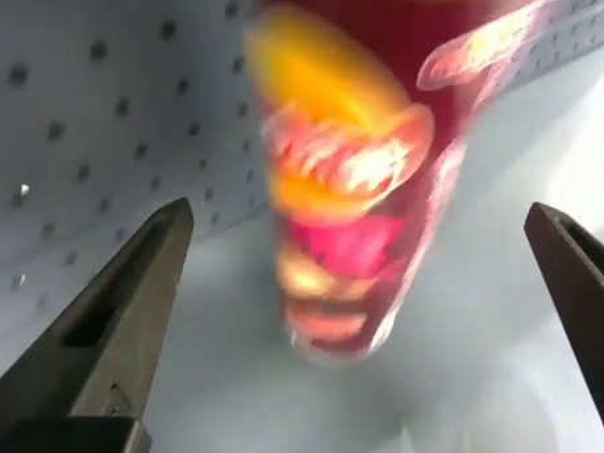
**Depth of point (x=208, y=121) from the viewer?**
Approx. 214mm

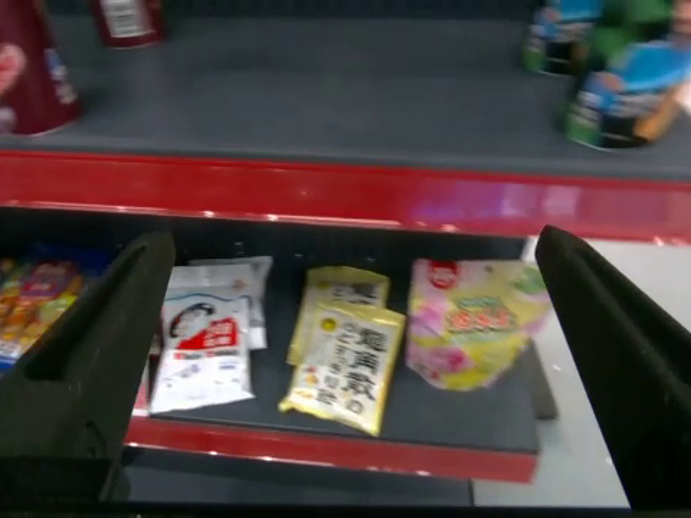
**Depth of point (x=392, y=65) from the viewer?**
Approx. 442mm

